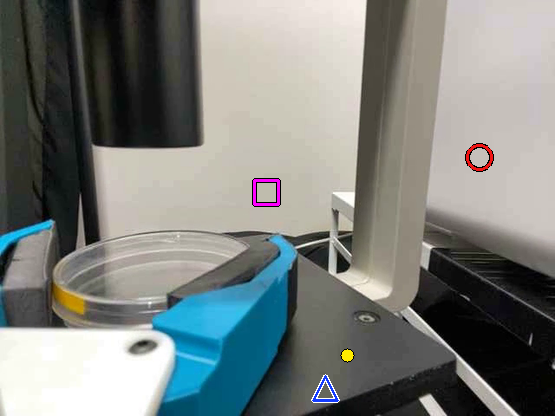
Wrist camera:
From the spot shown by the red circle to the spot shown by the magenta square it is 66.7 cm.
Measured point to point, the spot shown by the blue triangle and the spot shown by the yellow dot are 2.2 cm apart.
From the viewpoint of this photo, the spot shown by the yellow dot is 15.2 cm away.
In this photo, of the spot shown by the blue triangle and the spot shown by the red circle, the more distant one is the spot shown by the red circle.
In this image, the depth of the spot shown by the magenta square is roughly 93.6 cm.
